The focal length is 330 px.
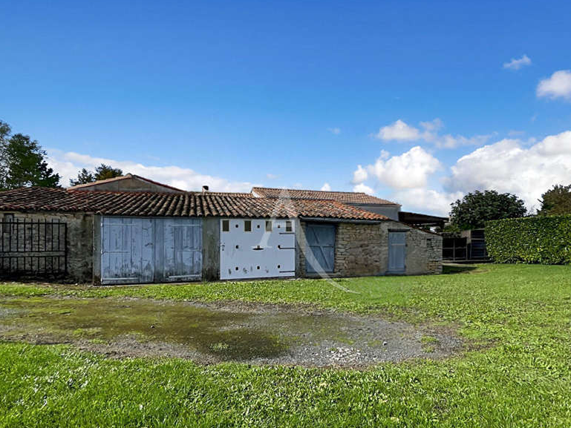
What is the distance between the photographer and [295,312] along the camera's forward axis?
714 centimetres

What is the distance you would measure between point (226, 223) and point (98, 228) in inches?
180

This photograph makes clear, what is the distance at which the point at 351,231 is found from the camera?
15516 millimetres

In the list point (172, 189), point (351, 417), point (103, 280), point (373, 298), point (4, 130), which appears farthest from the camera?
point (4, 130)

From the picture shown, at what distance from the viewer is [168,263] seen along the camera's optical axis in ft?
43.3

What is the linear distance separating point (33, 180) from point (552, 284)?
41.5m

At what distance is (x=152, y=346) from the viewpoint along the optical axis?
4.73 meters

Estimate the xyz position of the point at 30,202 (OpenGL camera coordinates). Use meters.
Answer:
(-9.61, 0.36, -13.41)

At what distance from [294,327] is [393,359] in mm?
2149

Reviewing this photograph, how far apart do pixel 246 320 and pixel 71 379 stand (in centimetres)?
332

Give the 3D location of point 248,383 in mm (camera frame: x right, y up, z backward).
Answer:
(-371, -1748, -3308)

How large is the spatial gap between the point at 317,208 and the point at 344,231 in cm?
197

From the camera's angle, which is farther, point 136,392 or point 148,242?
point 148,242

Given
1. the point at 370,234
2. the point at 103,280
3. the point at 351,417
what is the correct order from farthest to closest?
the point at 370,234 → the point at 103,280 → the point at 351,417

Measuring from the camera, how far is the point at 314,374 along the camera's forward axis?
3.60m

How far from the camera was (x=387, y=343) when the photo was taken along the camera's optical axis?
4822mm

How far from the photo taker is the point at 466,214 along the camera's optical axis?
30.3 meters

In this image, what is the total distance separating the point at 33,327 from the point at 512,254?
23.1 m

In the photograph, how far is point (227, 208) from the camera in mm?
14827

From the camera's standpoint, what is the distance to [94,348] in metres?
4.66

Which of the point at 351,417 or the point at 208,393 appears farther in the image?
the point at 208,393

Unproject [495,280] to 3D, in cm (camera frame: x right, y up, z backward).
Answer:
(809, -260, -1215)

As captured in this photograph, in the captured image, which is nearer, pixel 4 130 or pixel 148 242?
pixel 148 242
